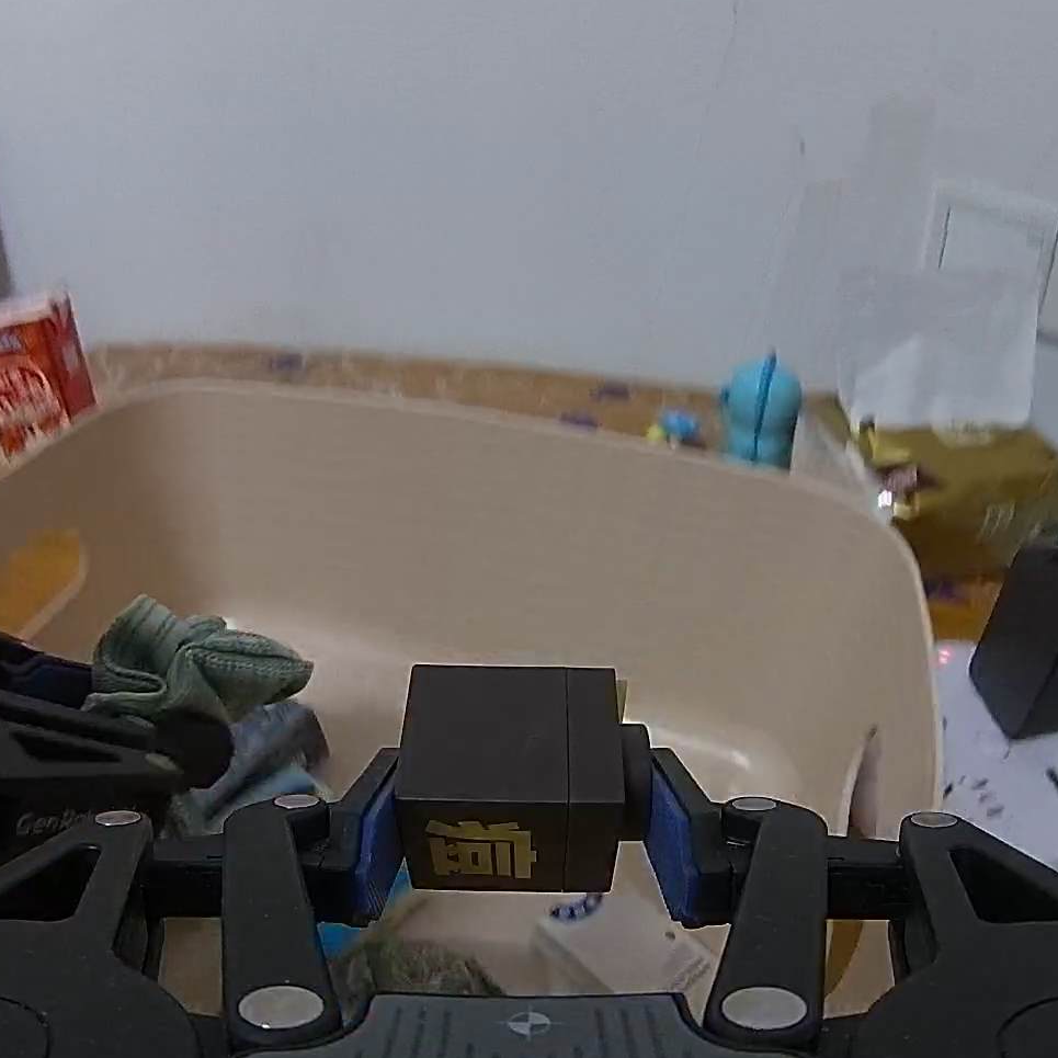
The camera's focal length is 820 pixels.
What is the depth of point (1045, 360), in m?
0.468
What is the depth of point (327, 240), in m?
0.562
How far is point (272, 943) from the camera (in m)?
0.066
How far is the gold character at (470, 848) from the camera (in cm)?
12.6
